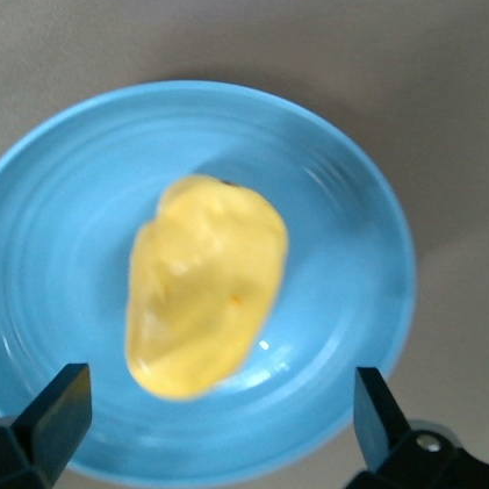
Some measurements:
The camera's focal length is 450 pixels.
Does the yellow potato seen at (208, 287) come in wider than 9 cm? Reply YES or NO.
NO.
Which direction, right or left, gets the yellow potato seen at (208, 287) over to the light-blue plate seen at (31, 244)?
Left.
